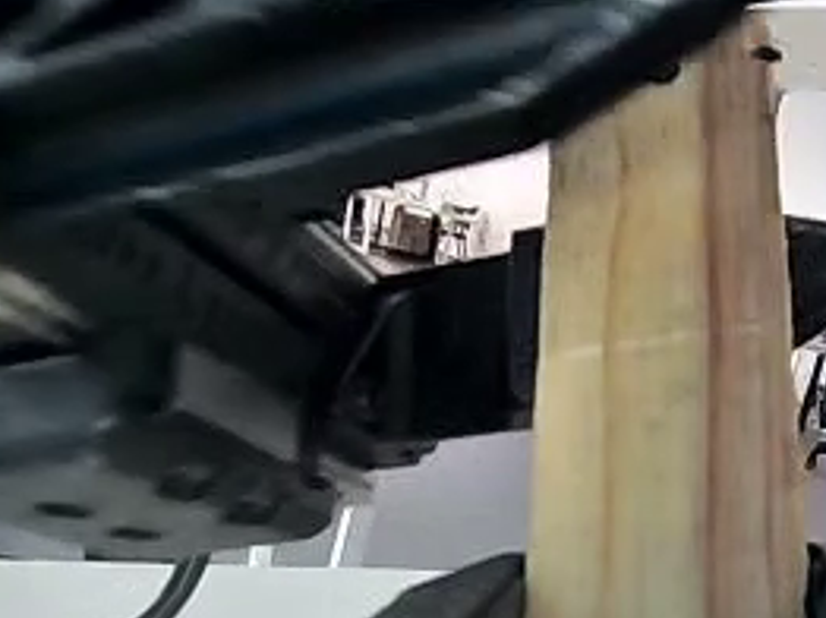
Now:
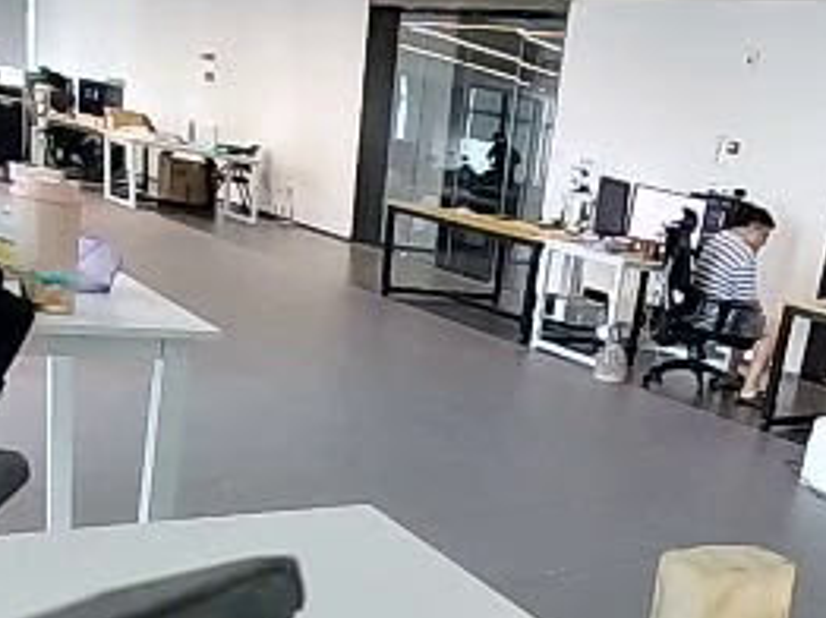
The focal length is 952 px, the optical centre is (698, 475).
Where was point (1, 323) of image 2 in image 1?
moved
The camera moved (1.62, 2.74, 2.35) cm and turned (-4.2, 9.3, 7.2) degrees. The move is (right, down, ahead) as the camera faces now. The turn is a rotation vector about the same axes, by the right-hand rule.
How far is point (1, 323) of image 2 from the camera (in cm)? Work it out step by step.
Match in image 1: it moved, so can't triangulate
Depth by eye ≈ 113.7 cm
